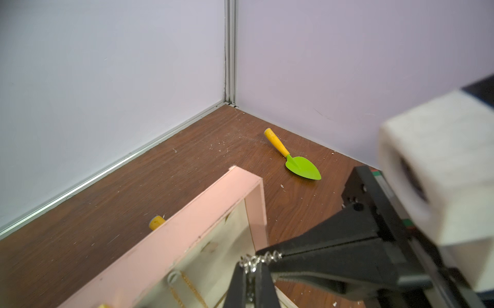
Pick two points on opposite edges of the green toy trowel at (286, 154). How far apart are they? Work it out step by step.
Actual span ≈ 17.4 cm
Edges: (268, 139), (316, 179)
Span in pixels = sqrt((316 - 268)^2 + (179 - 139)^2) = 62 px
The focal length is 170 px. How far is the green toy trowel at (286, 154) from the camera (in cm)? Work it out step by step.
Depth = focal length * actual span / span in pixels = 170 * 17.4 / 62 = 47.7 cm
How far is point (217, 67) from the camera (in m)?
0.603
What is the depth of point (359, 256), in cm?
9.5
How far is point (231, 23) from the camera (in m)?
0.561
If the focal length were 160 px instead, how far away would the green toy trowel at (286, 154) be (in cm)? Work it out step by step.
Depth = focal length * actual span / span in pixels = 160 * 17.4 / 62 = 44.9 cm
